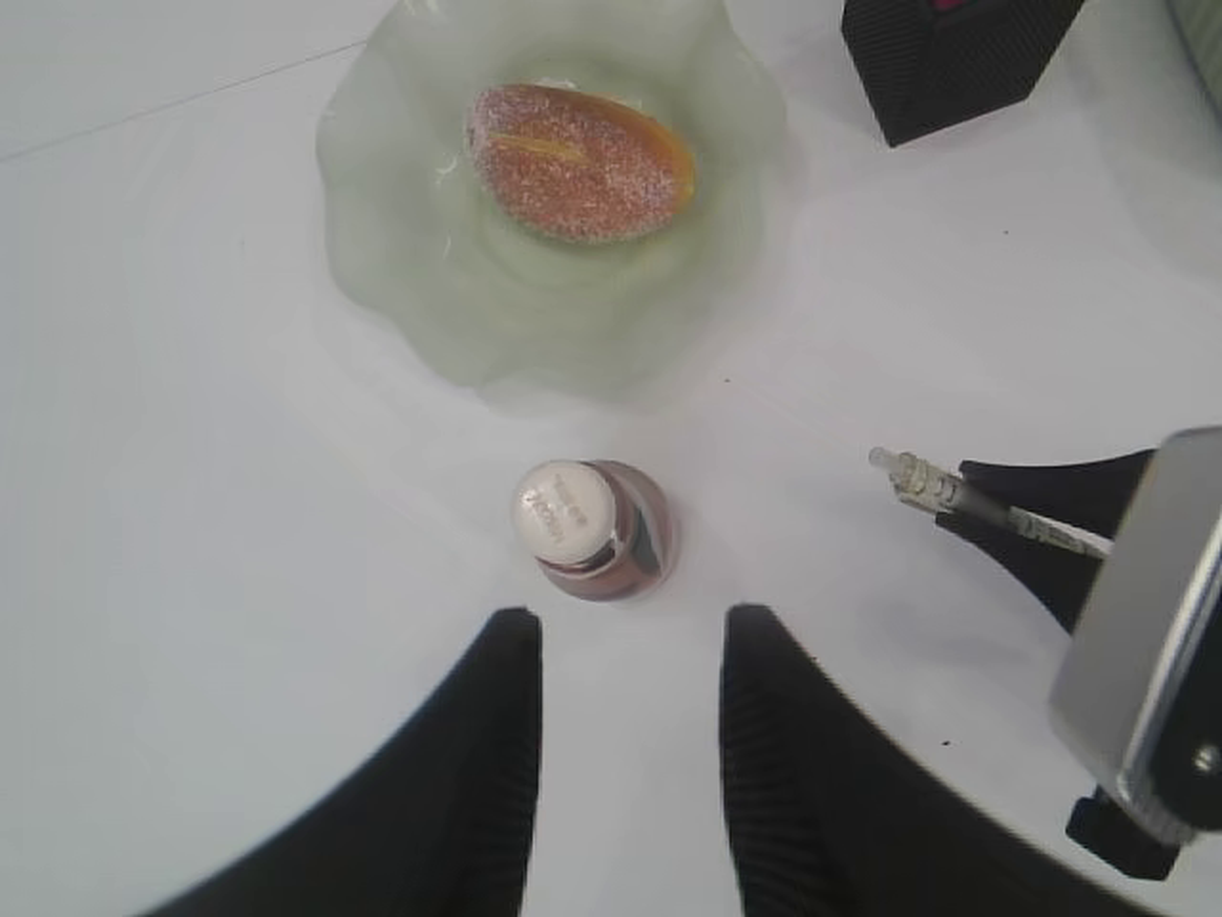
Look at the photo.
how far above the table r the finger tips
The tool tip's height over the table is 32.6 cm.

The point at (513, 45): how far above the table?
The point at (513, 45) is 2.7 cm above the table.

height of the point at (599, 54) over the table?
The point at (599, 54) is 1.9 cm above the table.

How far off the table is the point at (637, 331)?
Relative to the table, the height of the point at (637, 331) is 2.2 cm.

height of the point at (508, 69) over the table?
Relative to the table, the height of the point at (508, 69) is 2.0 cm.

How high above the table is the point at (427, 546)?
Measured up from the table, the point at (427, 546) is at 0.0 cm.

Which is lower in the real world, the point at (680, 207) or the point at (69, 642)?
The one that's lower is the point at (69, 642).

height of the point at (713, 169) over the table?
The point at (713, 169) is 2.3 cm above the table.

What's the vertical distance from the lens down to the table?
The lens's height over the table is 44.9 cm.

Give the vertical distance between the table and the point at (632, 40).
Measured up from the table, the point at (632, 40) is at 2.8 cm.

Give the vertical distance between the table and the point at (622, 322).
Relative to the table, the height of the point at (622, 322) is 1.7 cm.

